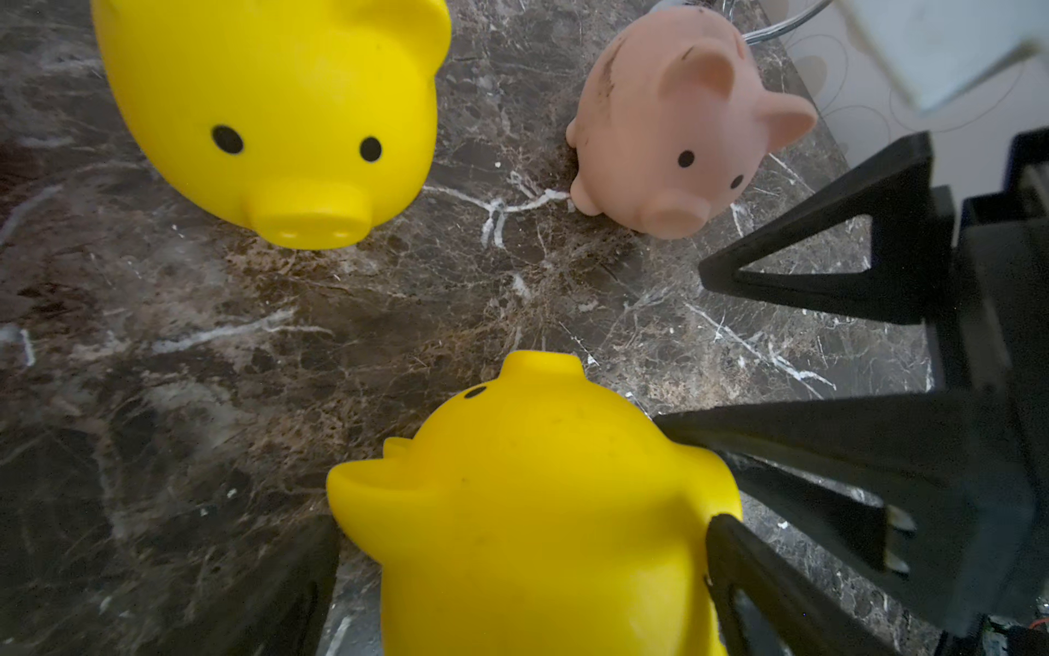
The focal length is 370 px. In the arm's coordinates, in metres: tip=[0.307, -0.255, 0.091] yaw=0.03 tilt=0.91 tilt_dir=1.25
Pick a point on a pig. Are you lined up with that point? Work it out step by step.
Pig: at (278, 99)
Spot straight below the gripper: (520, 535)
Error right in the picture ≈ -0.074 m
Error up in the picture ≈ 0.101 m
Picture right, in the arm's axes = (cos(yaw), sin(yaw)) = (cos(0.03), sin(0.03)) = (1.000, 0.030)
Picture up, in the arm's axes = (-sin(yaw), cos(yaw)) = (-0.030, 1.000)
Move = error right × picture right + error up × picture up = -0.074 × (1.000, 0.030) + 0.101 × (-0.030, 1.000) = (-0.077, 0.099) m
New position = tip + move = (0.307, -0.255) + (-0.077, 0.099) = (0.230, -0.156) m
Length of the move = √((-0.077)² + 0.099²) = 0.125 m
Lined up (within 0.02 m)? 0.125 ≥ 0.02, so no
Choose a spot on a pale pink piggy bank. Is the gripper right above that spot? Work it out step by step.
Pale pink piggy bank: at (675, 128)
Spot straight below the gripper: (520, 535)
Error right in the picture ≈ 0.080 m
Error up in the picture ≈ 0.160 m
Picture right, in the arm's axes = (cos(yaw), sin(yaw)) = (cos(0.03), sin(0.03)) = (1.000, 0.030)
Picture up, in the arm's axes = (-sin(yaw), cos(yaw)) = (-0.030, 1.000)
Move = error right × picture right + error up × picture up = 0.080 × (1.000, 0.030) + 0.160 × (-0.030, 1.000) = (0.075, 0.162) m
New position = tip + move = (0.307, -0.255) + (0.075, 0.162) = (0.382, -0.093) m
Length of the move = √(0.075² + 0.162²) = 0.179 m
Lined up (within 0.02 m)? 0.179 ≥ 0.02, so no
